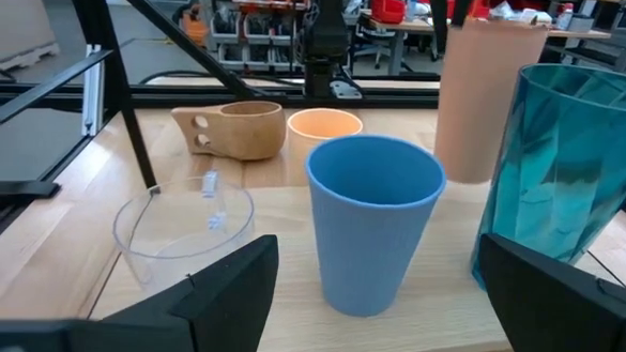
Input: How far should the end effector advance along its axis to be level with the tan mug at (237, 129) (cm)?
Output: 35.7 centimetres
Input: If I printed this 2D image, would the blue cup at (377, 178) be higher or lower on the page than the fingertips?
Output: higher
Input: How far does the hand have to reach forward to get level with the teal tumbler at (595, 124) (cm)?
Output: 7.4 centimetres
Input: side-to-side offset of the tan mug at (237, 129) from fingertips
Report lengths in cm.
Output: left: 15.3 centimetres
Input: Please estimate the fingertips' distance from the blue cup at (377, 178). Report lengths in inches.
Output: 5.5 inches
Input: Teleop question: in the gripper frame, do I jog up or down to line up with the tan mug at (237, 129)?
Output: down
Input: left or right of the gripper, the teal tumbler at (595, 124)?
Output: right
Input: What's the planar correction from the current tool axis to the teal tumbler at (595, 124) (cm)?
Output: right: 11.3 centimetres and up: 2.6 centimetres
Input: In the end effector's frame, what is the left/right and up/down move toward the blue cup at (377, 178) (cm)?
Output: right: 1.2 centimetres and down: 2.4 centimetres
